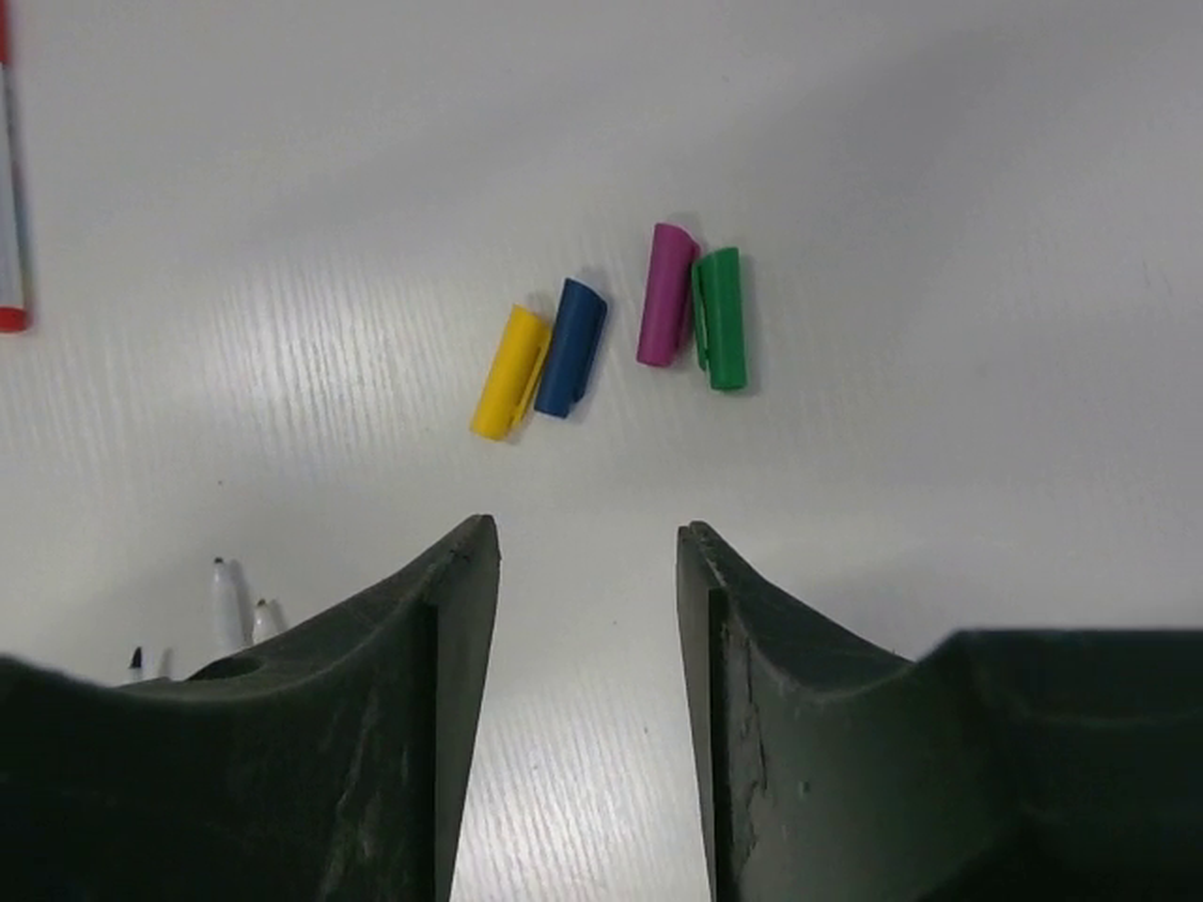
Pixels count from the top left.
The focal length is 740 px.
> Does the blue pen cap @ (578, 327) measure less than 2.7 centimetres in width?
Yep.
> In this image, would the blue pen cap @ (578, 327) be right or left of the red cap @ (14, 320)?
Right.
